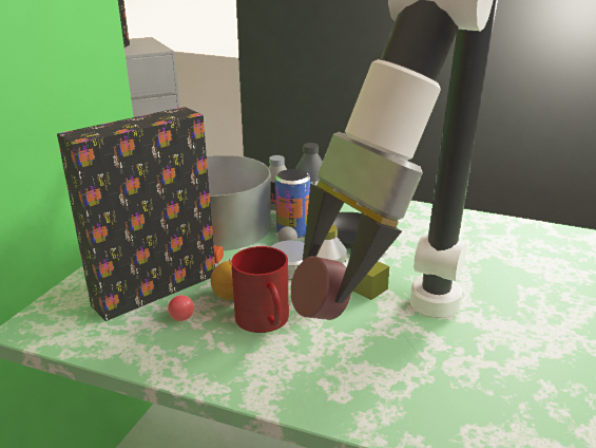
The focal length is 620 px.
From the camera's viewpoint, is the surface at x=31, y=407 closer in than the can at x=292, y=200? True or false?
False.
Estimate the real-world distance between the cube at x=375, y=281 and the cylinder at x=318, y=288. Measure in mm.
526 mm.
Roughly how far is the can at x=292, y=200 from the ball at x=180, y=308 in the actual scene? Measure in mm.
323 mm.
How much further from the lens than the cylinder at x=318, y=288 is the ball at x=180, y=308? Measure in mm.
456 mm.
